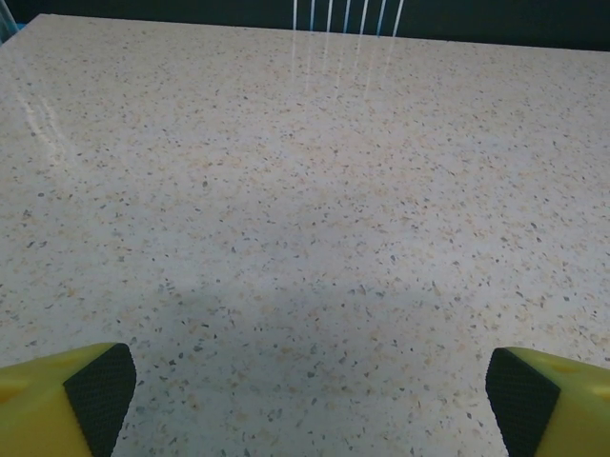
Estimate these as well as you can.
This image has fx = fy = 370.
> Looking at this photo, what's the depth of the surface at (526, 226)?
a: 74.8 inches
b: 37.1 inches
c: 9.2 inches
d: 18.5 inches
c
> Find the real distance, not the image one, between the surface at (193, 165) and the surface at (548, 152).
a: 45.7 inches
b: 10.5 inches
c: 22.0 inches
b
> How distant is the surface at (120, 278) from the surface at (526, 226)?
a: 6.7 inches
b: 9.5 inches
b
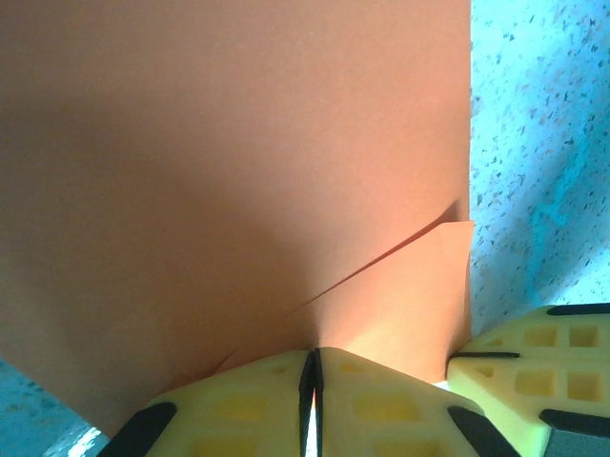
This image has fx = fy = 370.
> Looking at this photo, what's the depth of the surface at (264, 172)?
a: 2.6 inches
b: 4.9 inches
a
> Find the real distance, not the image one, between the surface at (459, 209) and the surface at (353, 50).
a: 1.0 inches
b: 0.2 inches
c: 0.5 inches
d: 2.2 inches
d
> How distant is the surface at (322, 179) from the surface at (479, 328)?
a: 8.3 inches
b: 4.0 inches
b
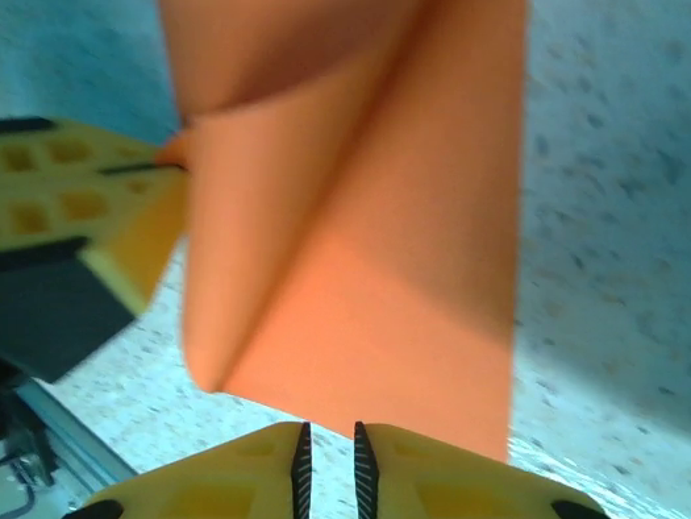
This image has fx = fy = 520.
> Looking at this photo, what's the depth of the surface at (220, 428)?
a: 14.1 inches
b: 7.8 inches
b
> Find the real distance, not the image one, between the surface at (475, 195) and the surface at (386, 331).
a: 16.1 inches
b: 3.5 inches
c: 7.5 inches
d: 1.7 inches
d
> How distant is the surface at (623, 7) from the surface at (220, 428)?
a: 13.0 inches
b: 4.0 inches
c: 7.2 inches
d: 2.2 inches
c
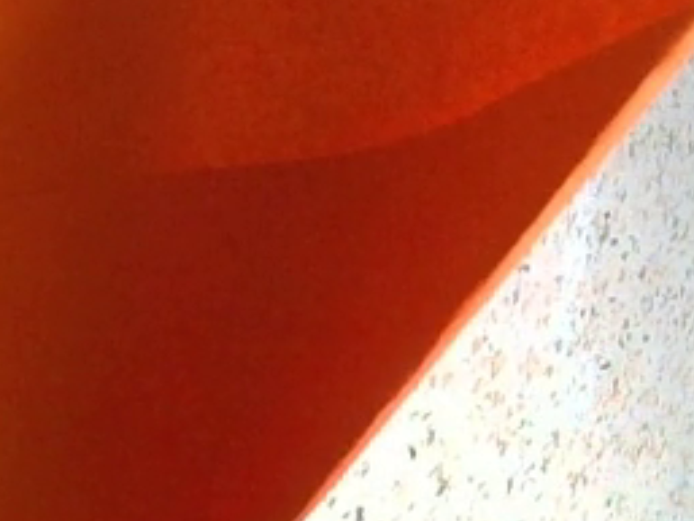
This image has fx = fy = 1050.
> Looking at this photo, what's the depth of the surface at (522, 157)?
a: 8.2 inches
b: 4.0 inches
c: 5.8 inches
b
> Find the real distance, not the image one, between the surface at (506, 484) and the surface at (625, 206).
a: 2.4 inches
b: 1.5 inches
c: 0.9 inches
a
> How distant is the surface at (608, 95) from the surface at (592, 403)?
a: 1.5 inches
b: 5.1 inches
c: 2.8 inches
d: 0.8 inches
b
